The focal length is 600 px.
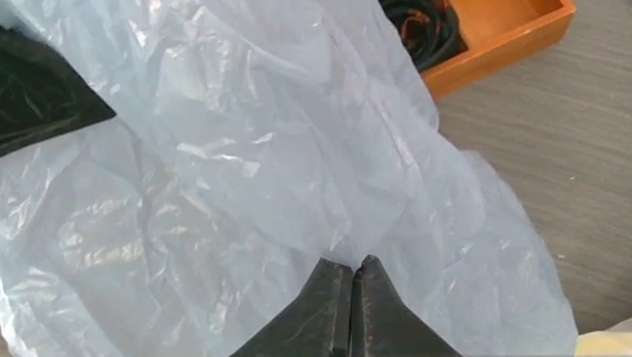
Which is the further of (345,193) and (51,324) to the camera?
(51,324)

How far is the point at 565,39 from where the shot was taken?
19.56 inches

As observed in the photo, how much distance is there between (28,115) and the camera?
0.173 m

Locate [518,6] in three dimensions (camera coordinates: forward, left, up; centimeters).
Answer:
(50.4, -17.5, 14.8)

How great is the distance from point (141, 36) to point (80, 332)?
0.104 metres

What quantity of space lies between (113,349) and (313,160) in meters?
0.097

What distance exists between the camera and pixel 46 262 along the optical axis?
7.64 inches

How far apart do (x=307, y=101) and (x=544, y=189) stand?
1.179 feet

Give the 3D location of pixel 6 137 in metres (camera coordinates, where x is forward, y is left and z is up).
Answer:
(0.172, 0.085, 0.011)

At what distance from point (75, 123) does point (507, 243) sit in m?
0.138

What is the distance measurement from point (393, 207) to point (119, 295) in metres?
0.092

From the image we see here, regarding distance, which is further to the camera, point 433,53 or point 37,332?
point 433,53

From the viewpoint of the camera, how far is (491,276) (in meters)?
0.184

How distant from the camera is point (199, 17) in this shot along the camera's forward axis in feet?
0.467

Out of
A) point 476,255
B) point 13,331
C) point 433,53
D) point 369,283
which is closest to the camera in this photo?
point 369,283

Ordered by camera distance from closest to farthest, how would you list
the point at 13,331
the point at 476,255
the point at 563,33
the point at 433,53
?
1. the point at 476,255
2. the point at 13,331
3. the point at 433,53
4. the point at 563,33

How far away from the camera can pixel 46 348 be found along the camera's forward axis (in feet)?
0.655

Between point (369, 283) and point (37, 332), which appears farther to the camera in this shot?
point (37, 332)

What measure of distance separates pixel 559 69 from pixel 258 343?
1.535 ft

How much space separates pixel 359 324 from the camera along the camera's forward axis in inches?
3.88

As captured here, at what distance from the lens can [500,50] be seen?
46.3cm

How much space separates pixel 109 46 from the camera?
0.487ft

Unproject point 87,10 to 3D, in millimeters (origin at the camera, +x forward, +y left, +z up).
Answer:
(148, 54, 40)
